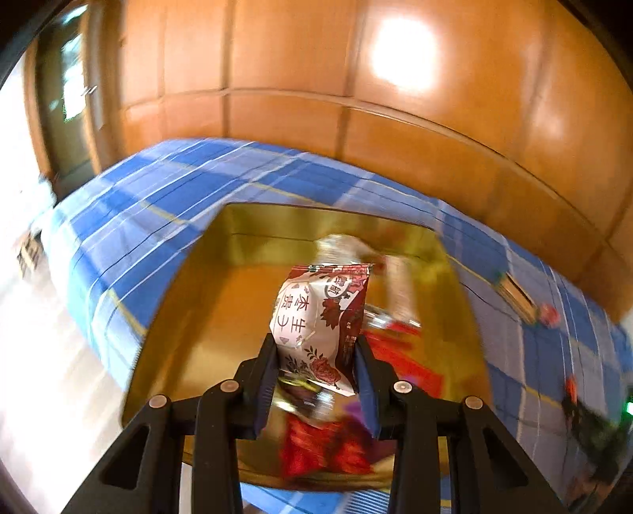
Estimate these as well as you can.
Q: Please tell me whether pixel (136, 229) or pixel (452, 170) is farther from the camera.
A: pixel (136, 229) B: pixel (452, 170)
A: B
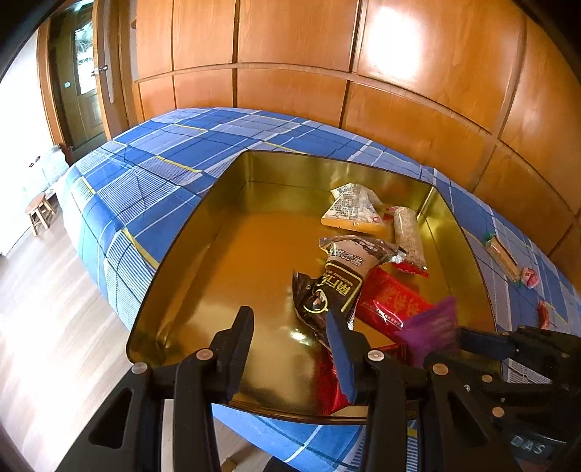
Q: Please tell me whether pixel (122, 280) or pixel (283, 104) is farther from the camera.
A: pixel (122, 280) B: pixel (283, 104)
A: B
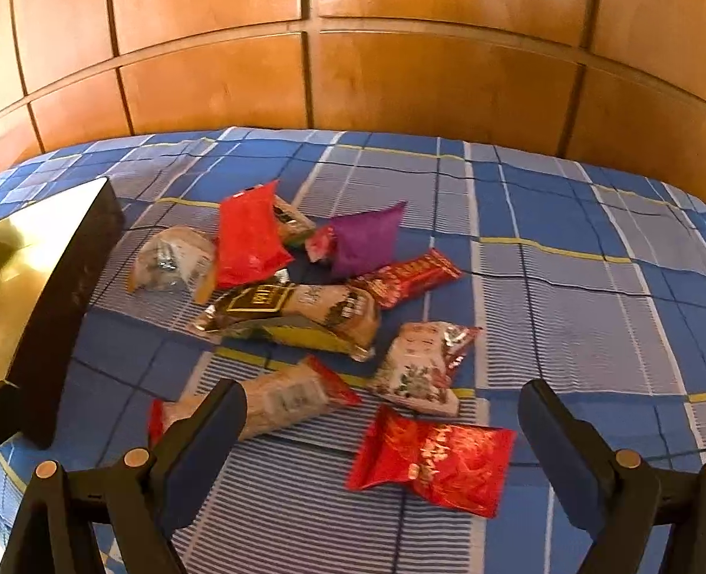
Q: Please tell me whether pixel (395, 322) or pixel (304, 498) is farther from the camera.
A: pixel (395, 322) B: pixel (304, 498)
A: A
